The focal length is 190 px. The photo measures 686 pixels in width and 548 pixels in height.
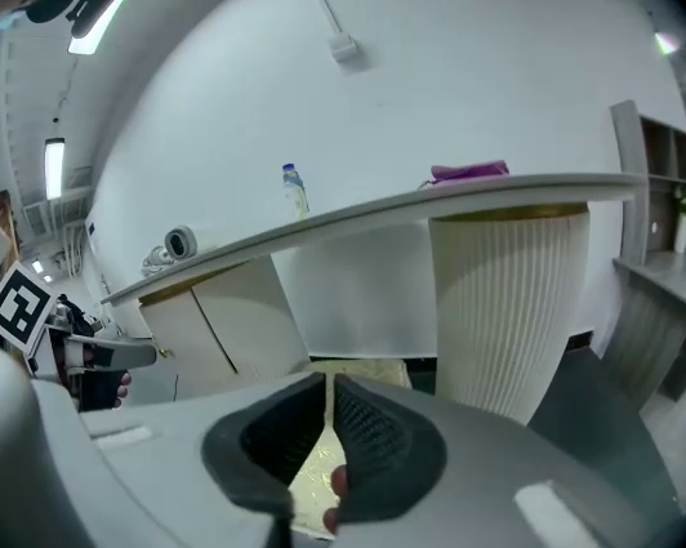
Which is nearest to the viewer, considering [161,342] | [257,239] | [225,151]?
[257,239]

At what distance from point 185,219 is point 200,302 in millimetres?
955

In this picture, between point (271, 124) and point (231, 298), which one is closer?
point (231, 298)

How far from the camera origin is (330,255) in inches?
29.53

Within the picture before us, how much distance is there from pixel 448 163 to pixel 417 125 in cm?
15.6

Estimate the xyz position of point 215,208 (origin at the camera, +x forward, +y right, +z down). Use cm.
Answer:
(83.3, -62.9, -33.3)

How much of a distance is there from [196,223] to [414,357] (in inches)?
51.91

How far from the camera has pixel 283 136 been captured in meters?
0.641

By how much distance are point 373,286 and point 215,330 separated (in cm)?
55.3

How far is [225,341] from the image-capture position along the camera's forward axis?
367 mm

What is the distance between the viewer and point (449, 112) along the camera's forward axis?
48.2 centimetres

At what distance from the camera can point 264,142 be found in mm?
665

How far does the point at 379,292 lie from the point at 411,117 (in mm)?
623

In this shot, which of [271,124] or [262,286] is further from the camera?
[271,124]

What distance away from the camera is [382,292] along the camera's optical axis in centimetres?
74.2

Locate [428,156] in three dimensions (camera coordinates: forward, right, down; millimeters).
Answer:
(552, 280, -378)

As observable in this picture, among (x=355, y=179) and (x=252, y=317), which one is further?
(x=355, y=179)

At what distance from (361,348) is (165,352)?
2.465 ft

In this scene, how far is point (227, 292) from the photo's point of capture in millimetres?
370

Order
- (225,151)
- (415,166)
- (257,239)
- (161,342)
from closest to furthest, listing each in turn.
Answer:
(257,239) < (161,342) < (415,166) < (225,151)

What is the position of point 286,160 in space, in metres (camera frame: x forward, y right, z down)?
(0.673, -0.212, -0.441)

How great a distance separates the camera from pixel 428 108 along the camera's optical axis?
1.626 feet

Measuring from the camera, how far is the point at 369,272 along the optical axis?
0.728 m
